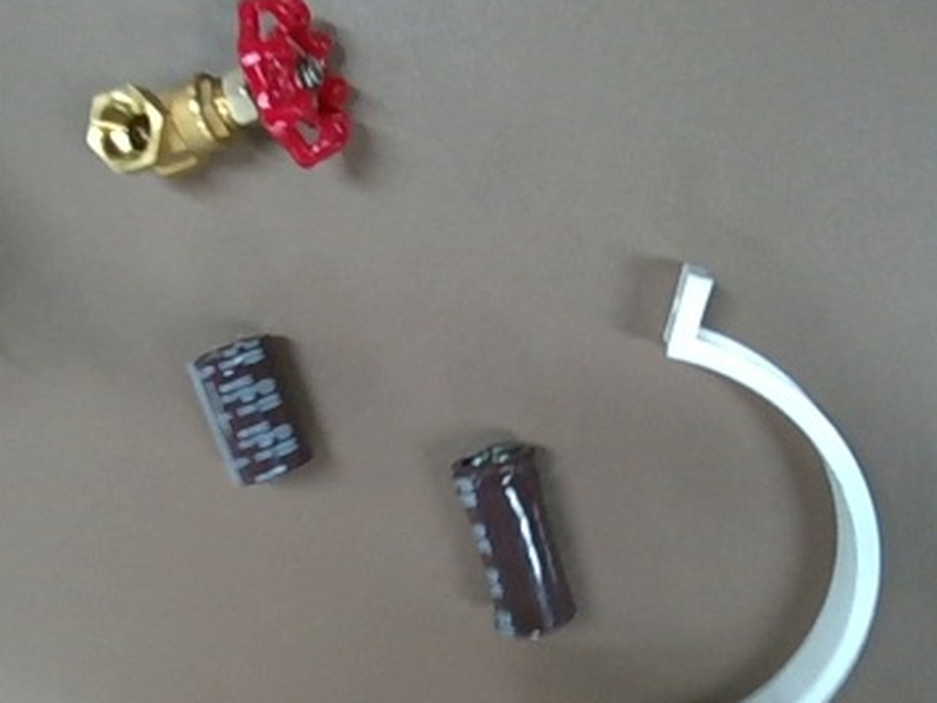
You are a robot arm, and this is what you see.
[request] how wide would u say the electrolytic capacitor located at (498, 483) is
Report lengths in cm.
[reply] Roughly 2.5 centimetres
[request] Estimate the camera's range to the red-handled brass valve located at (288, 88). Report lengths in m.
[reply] Roughly 0.291 metres
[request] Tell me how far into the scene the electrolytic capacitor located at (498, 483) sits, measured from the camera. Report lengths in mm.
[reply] Roughly 339 millimetres
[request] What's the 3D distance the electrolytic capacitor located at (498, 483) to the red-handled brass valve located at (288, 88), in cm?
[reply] Roughly 13.8 centimetres
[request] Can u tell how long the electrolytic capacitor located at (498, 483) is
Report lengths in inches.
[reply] Roughly 2.6 inches
